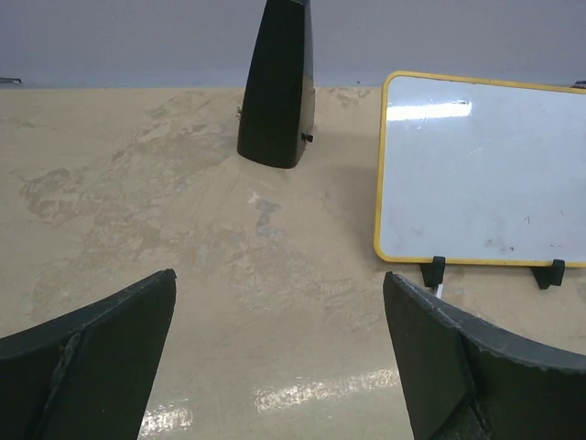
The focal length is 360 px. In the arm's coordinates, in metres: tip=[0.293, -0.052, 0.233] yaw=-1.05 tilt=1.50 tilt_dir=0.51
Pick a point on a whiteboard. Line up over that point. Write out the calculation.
Whiteboard: at (482, 156)
Going straight down, the gripper lands at: (261, 396)
Offset right in the picture ≈ 0.236 m
Offset up in the picture ≈ 0.235 m
Picture right, in the arm's axes = (cos(yaw), sin(yaw)) = (cos(-1.05), sin(-1.05)) = (0.498, -0.867)
Picture up, in the arm's axes = (-sin(yaw), cos(yaw)) = (0.867, 0.498)
Move = offset right * picture right + offset up * picture up = 0.236 * (0.498, -0.867) + 0.235 * (0.867, 0.498) = (0.321, -0.088) m
Goal = tip + move = (0.293, -0.052) + (0.321, -0.088) = (0.614, -0.140) m
Length of the move = sqrt(0.321^2 + (-0.088)^2) = 0.333 m
Lined up before the move (within 0.02 m)? 0.333 >= 0.02, so no
